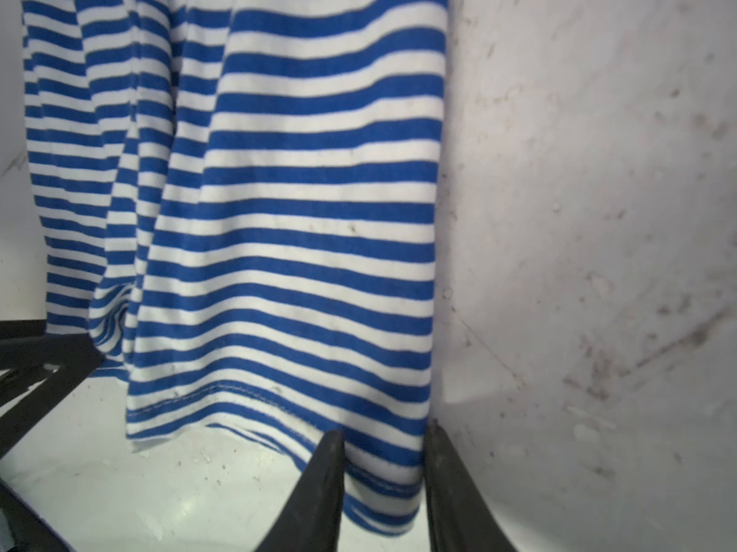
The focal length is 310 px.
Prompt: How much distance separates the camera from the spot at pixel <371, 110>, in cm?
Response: Approximately 7.9 cm.

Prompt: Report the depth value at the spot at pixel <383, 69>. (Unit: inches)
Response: 3.0 in or so.

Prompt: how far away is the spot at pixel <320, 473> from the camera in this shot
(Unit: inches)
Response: Roughly 3.0 in from the viewpoint.

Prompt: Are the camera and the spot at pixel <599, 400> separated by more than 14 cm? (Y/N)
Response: N.

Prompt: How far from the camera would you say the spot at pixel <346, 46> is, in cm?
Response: Somewhere near 8.1 cm.

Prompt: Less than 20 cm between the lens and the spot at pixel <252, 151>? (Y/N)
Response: Y.

